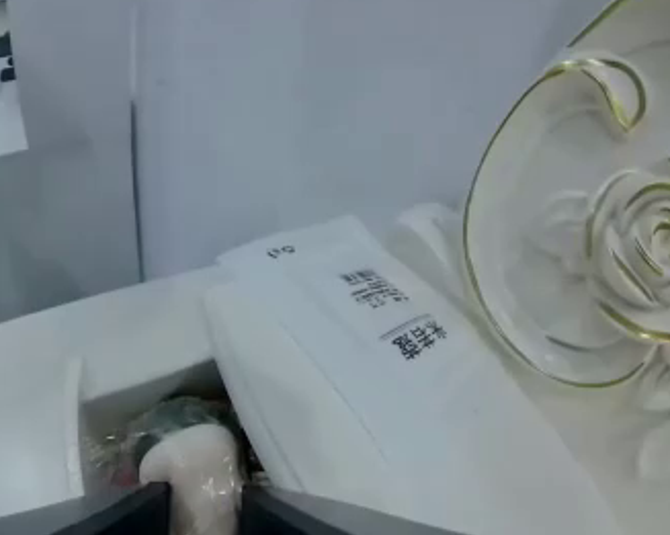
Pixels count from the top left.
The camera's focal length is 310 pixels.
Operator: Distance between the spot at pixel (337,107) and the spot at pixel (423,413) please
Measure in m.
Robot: around 0.227 m
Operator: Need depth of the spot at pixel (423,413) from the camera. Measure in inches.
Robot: around 4.7 in
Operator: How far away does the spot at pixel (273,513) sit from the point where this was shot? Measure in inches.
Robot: around 2.7 in
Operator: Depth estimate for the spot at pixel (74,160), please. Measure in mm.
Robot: around 516 mm
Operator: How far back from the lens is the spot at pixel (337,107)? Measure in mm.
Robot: around 252 mm
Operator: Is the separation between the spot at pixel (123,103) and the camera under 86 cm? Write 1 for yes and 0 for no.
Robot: 1
